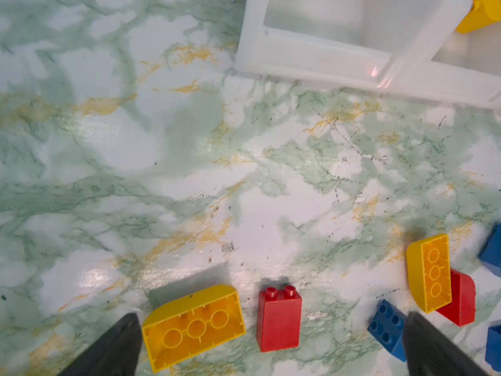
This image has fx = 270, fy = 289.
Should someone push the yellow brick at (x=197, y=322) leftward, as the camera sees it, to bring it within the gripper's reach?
no
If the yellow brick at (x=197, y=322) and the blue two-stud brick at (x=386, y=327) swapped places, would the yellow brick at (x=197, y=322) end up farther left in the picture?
no
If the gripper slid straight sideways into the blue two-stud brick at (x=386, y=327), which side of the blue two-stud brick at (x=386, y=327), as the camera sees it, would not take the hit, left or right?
right
